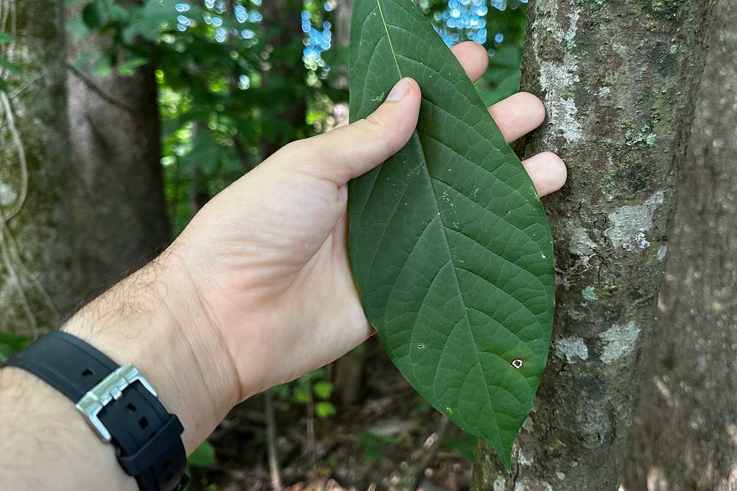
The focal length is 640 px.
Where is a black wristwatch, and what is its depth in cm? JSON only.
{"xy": [116, 413], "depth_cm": 22.4}
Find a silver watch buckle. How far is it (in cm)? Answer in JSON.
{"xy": [109, 395], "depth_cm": 22.6}
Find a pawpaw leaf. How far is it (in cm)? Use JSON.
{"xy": [448, 230], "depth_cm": 22.5}
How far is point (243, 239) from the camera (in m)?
0.268
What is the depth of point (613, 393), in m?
0.236
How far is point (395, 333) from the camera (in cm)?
22.6
